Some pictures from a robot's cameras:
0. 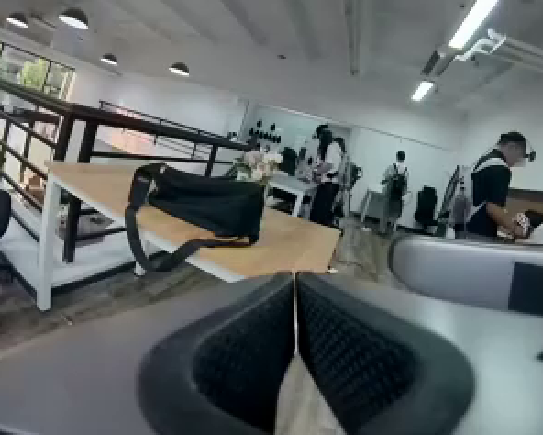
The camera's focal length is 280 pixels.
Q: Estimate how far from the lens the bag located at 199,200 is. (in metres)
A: 0.95 m
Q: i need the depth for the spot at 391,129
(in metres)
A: 4.95 m
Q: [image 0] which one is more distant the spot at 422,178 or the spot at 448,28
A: The spot at 422,178
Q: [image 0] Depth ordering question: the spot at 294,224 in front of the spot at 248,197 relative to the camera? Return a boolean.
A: False
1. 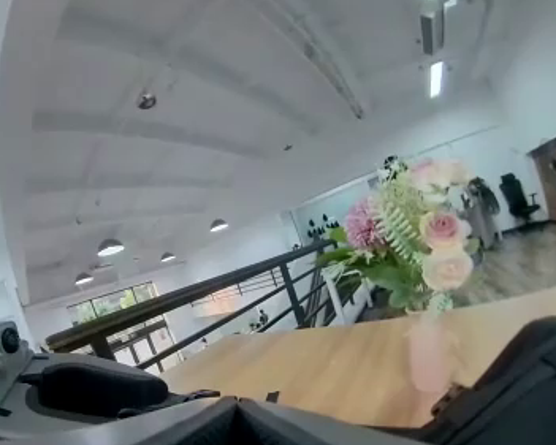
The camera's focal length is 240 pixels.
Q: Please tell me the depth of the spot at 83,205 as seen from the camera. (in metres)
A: 3.76 m
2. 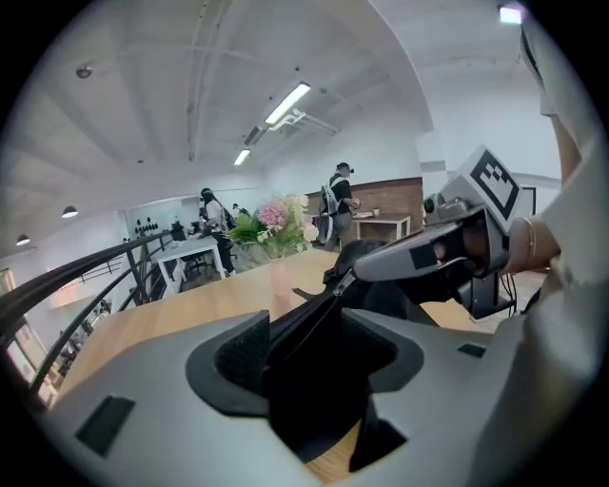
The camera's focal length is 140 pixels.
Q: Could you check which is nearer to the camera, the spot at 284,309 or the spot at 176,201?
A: The spot at 284,309
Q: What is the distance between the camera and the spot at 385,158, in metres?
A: 2.24 m
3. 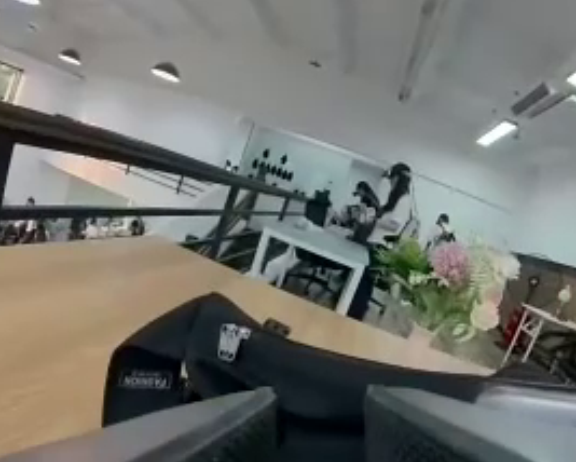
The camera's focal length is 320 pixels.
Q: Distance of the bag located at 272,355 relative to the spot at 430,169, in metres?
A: 5.55 m
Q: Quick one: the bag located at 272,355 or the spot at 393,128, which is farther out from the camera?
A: The spot at 393,128
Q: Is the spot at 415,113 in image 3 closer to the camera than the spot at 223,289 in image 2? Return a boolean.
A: False
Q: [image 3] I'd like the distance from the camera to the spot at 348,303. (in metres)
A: 2.14 m
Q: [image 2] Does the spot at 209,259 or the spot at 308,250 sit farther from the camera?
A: The spot at 209,259
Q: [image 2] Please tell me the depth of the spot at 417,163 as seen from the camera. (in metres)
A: 1.86 m
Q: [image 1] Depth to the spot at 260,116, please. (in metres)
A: 4.44 m
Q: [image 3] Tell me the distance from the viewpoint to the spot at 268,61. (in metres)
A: 5.43 m
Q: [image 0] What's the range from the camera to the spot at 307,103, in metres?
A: 5.21 m
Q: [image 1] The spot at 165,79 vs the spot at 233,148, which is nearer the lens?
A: The spot at 165,79
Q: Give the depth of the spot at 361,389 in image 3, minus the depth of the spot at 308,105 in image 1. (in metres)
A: -4.31 m
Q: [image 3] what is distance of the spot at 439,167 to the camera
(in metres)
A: 5.09 m
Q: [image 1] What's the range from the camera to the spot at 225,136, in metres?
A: 4.62 m
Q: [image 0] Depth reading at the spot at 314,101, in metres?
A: 5.17 m
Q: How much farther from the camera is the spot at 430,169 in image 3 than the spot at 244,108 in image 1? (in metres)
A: 1.07 m
